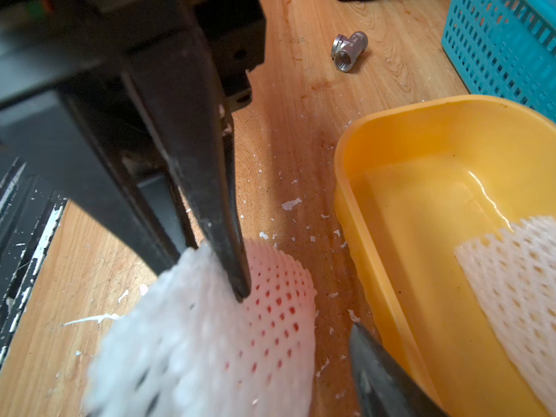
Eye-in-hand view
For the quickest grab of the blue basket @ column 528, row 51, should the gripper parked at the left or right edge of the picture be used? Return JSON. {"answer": "right"}
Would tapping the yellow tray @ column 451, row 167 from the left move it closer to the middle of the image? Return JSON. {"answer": "no"}
